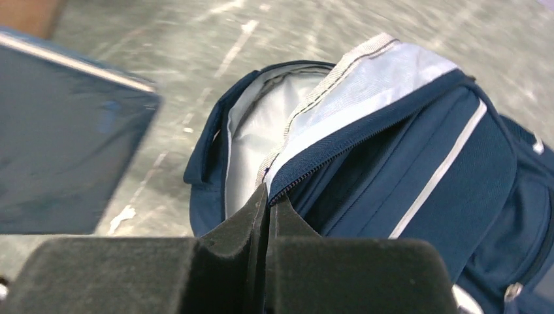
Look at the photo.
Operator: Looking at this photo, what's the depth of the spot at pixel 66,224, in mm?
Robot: Approximately 194 mm.
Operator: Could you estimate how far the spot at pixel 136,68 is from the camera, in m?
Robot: Approximately 0.367 m.
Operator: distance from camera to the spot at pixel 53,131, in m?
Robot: Approximately 0.155 m.
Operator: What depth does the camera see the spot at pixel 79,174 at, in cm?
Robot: Approximately 17.8 cm.
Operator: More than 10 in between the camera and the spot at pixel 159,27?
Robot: Yep.
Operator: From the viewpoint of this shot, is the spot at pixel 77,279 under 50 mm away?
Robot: Yep.
